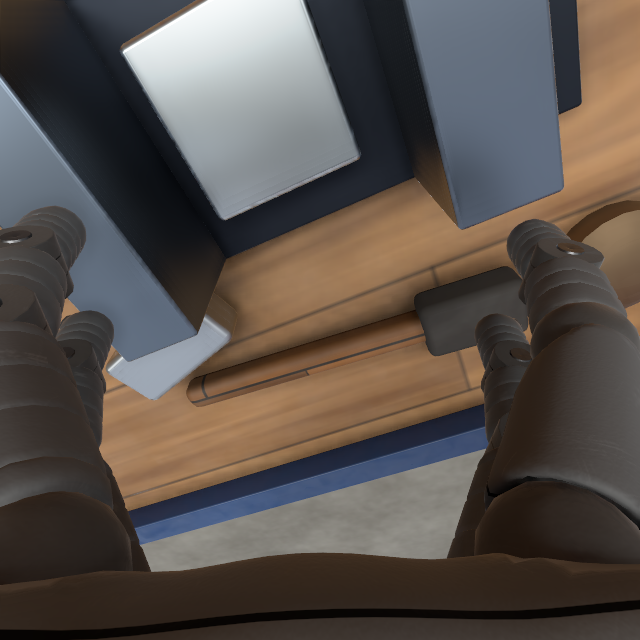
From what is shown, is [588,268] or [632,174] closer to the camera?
[588,268]

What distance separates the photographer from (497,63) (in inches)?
4.88

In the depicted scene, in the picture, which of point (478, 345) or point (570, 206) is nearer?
point (478, 345)

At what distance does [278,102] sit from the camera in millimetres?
159

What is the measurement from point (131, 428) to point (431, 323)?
0.279 m

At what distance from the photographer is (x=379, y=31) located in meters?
0.165

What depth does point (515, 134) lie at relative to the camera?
0.136 m

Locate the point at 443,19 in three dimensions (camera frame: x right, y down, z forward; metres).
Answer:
(0.037, -0.089, 0.117)

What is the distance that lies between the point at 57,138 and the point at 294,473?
32.5 cm

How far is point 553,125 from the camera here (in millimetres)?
135

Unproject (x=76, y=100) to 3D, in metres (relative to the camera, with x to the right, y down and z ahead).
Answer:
(-0.096, -0.086, 0.155)

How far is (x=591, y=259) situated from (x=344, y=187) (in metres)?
0.147

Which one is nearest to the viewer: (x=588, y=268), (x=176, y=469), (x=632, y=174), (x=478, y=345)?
(x=588, y=268)

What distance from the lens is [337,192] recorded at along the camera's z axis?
0.737ft

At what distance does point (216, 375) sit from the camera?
0.310m

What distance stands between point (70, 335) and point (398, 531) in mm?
2319

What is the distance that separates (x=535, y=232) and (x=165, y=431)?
344 mm

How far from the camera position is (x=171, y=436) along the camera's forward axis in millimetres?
366

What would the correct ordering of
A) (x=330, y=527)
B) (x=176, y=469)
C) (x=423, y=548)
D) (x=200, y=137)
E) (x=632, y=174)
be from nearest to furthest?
(x=200, y=137), (x=632, y=174), (x=176, y=469), (x=330, y=527), (x=423, y=548)

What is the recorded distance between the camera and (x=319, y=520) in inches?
79.39

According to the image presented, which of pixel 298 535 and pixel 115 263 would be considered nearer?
pixel 115 263

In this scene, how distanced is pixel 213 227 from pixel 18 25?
11.5 cm

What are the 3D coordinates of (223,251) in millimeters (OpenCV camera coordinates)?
(-59, -42, 243)
